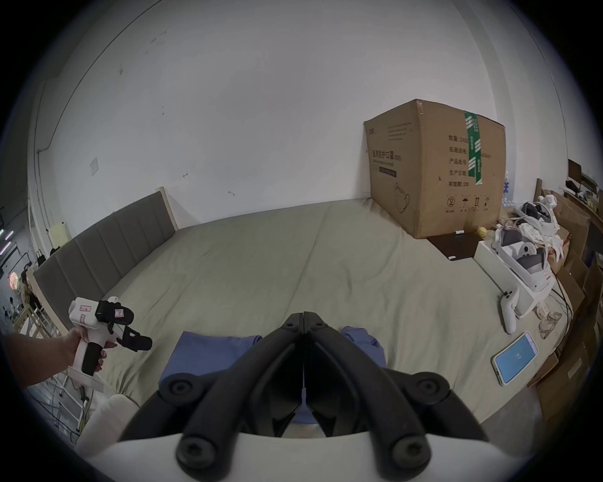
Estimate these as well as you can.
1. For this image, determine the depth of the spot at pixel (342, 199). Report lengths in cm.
114.5 centimetres
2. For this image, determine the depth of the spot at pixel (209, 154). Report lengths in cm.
101.1 centimetres
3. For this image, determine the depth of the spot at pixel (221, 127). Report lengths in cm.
93.0 centimetres
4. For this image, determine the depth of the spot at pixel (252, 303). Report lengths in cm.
43.4 centimetres
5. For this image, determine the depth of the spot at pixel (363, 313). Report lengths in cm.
35.5 centimetres
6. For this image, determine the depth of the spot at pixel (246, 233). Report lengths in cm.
86.8 centimetres
